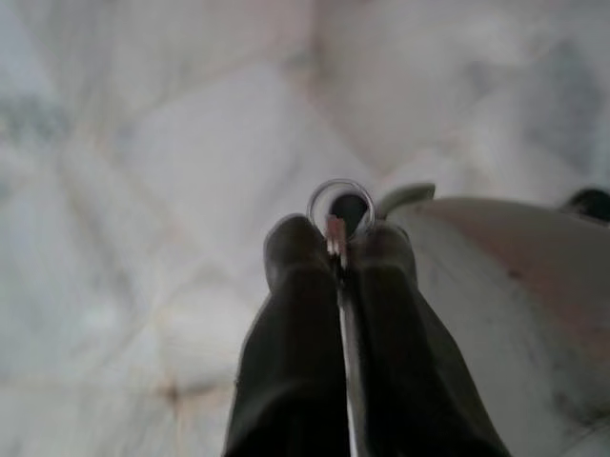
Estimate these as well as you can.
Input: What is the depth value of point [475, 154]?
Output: 570 millimeters or so.
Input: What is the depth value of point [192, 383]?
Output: 635 millimeters or so.
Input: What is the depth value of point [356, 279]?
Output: 74 millimeters or so.
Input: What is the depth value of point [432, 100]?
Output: 561 millimeters or so.
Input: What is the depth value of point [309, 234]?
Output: 93 millimeters or so.
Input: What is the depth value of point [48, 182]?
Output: 590 millimeters or so.
